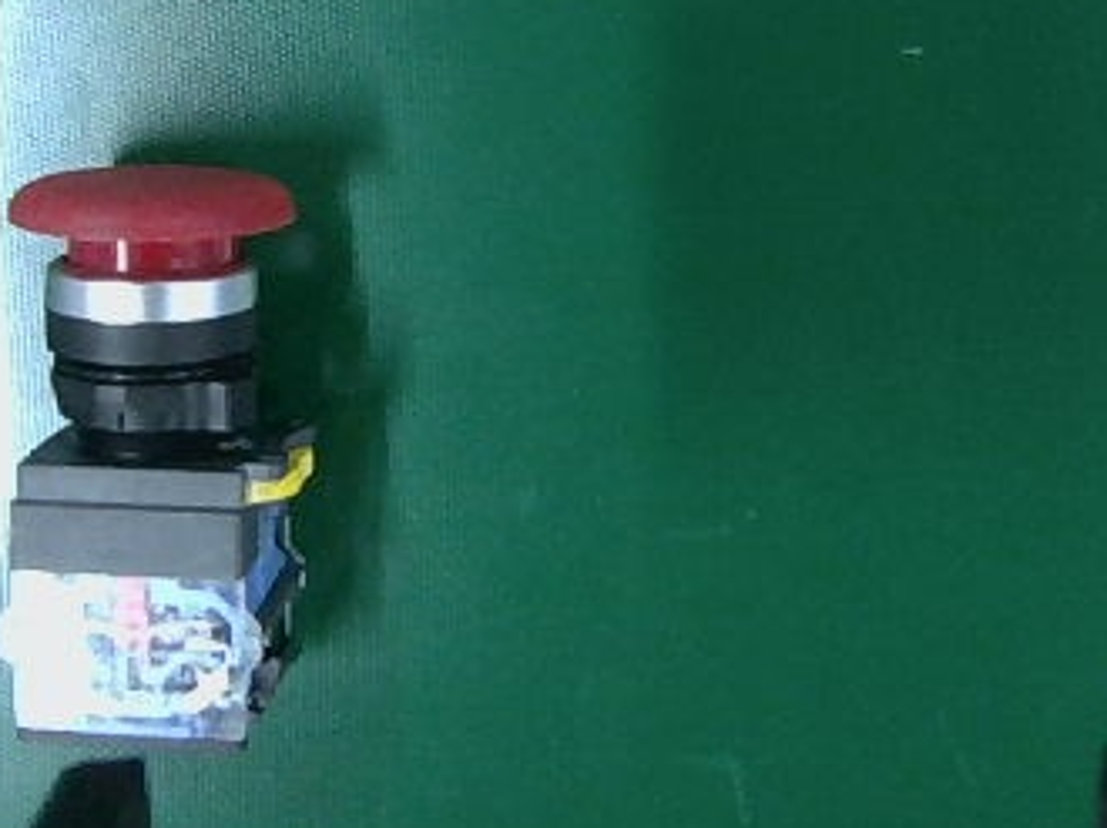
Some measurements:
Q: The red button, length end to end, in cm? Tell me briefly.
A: End to end, the red button spans about 3.8cm.
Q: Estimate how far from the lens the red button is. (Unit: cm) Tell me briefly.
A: The red button appears at a camera distance of 21.2cm.
